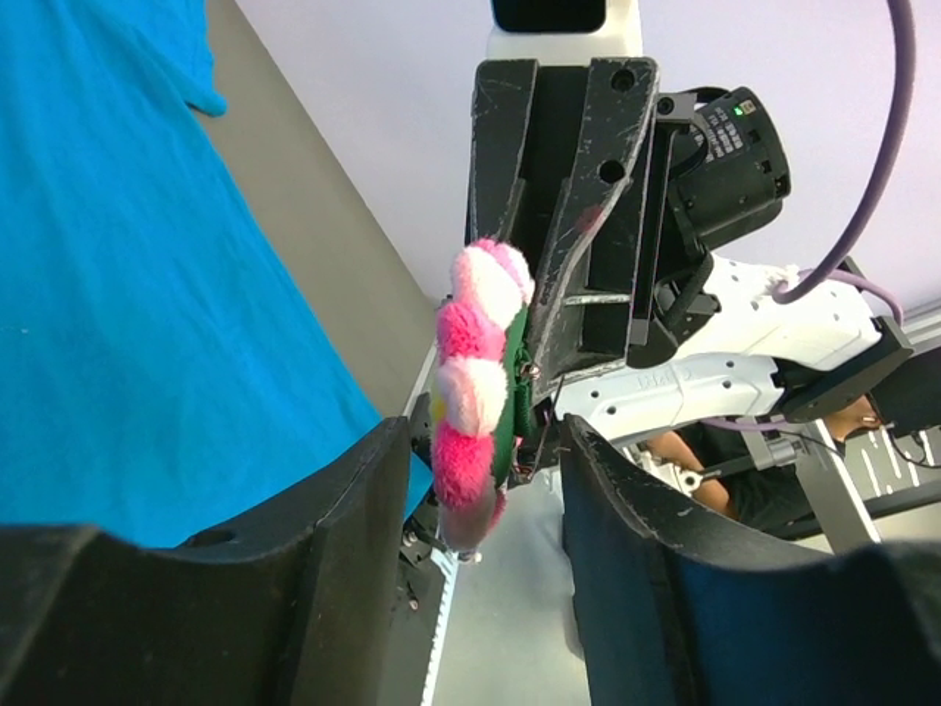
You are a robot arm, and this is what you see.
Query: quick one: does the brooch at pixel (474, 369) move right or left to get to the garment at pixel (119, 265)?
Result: left
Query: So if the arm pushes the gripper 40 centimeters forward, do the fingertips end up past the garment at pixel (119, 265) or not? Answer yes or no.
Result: yes
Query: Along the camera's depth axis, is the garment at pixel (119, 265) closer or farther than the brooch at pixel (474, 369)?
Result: farther
